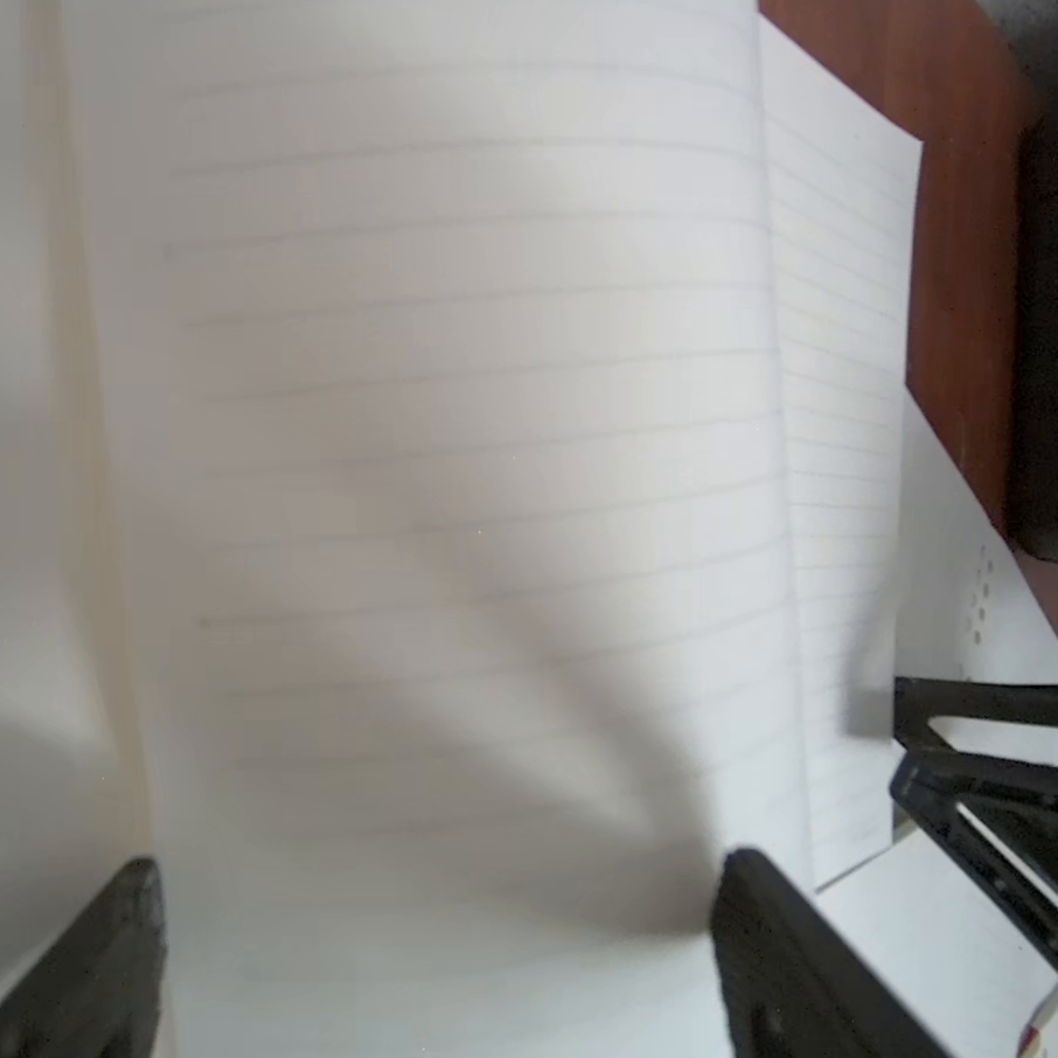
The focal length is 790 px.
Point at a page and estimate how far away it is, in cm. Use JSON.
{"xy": [846, 161], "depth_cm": 23.5}
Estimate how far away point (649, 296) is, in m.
0.088
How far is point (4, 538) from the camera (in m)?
0.093
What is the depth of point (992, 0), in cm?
35.1
